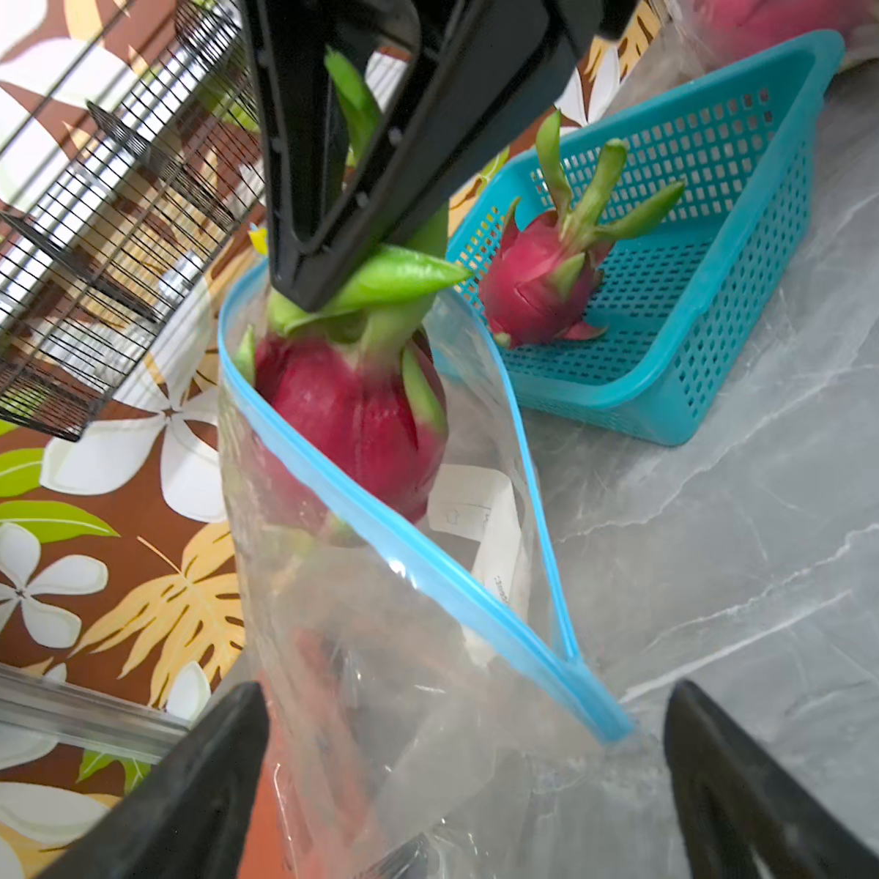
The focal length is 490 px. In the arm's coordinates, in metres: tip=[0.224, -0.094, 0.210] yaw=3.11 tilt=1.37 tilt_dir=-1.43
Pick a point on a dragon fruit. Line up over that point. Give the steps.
Dragon fruit: pixel (539, 285)
Where the gripper would land: (790, 872)
Offset right in the picture ≈ -0.008 m
Offset up in the picture ≈ 0.351 m
Picture right, in the arm's axes = (cos(yaw), sin(yaw)) = (cos(3.11), sin(3.11)) = (-1.000, 0.032)
Picture up, in the arm's axes = (-sin(yaw), cos(yaw)) = (-0.032, -1.000)
Move = offset right × picture right + offset up × picture up = -0.008 × (-1.000, 0.032) + 0.351 × (-0.032, -1.000) = (-0.003, -0.351) m
New position = tip + move = (0.224, -0.094) + (-0.003, -0.351) = (0.221, -0.445) m
Distance to move = √((-0.003)² + (-0.351)²) = 0.351 m
Lined up before moving (within 0.02 m)? 0.351 ≥ 0.02, so no
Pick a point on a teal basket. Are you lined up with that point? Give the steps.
Teal basket: pixel (724, 132)
Where the gripper would land: (790, 872)
Offset right in the picture ≈ 0.158 m, after correcting for the viewing angle (in raw pixels, the point is left of the landing spot)
Offset up in the picture ≈ 0.384 m
Picture right, in the arm's axes = (cos(yaw), sin(yaw)) = (cos(3.11), sin(3.11)) = (-1.000, 0.032)
Picture up, in the arm's axes = (-sin(yaw), cos(yaw)) = (-0.032, -1.000)
Move = offset right × picture right + offset up × picture up = 0.158 × (-1.000, 0.032) + 0.384 × (-0.032, -1.000) = (-0.170, -0.379) m
New position = tip + move = (0.224, -0.094) + (-0.170, -0.379) = (0.054, -0.473) m
Distance to move = √((-0.170)² + (-0.379)²) = 0.415 m
Lined up (within 0.02 m)? 0.415 ≥ 0.02, so no
